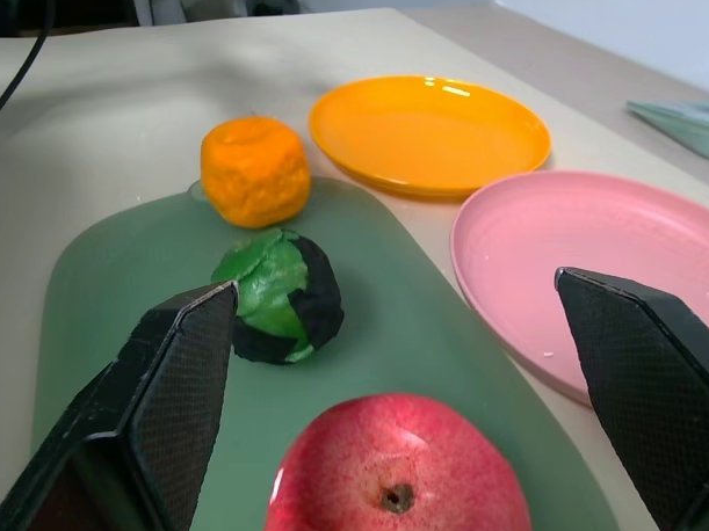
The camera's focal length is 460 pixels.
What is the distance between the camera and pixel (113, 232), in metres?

0.294

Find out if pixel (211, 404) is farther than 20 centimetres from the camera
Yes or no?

No.

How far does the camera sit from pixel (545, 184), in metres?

0.335

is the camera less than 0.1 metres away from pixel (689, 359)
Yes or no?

Yes.

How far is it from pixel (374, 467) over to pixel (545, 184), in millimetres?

269

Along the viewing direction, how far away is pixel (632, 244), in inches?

11.8

